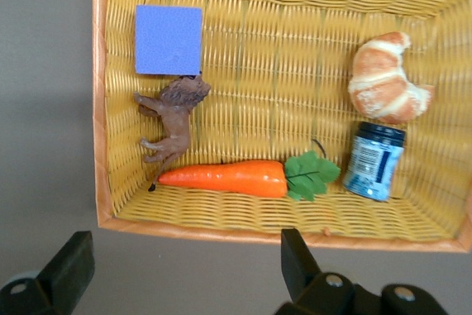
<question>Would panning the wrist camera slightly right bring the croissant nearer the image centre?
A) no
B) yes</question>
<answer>B)</answer>
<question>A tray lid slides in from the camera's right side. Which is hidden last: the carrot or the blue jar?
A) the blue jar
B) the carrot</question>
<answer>B)</answer>
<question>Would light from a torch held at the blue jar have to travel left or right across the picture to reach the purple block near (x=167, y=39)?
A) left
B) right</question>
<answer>A)</answer>
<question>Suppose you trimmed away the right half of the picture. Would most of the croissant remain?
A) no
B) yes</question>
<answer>A)</answer>
